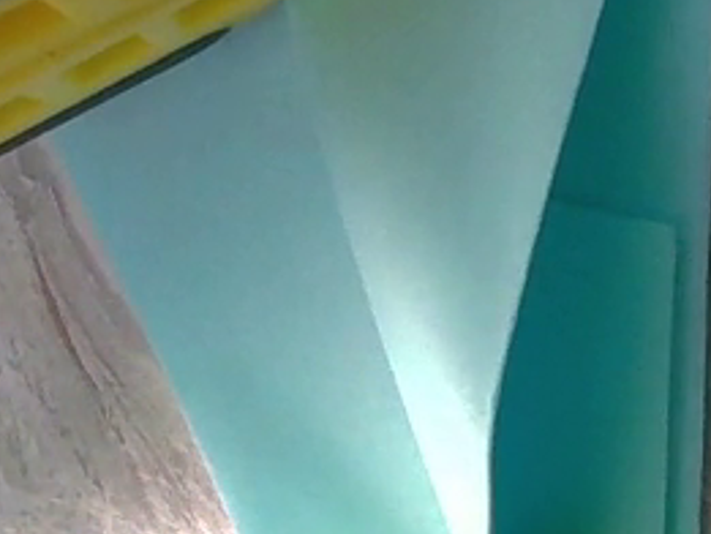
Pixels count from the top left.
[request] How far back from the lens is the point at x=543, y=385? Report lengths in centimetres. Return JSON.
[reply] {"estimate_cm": 9.1}
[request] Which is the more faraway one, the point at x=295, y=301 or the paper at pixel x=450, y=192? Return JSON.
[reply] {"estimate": "point at x=295, y=301"}
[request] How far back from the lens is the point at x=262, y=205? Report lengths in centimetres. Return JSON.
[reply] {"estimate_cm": 11.8}
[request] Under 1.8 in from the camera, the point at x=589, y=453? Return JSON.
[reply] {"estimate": false}
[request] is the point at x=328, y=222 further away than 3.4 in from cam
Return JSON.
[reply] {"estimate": true}
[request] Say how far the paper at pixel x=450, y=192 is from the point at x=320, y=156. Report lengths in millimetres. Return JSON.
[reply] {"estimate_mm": 19}
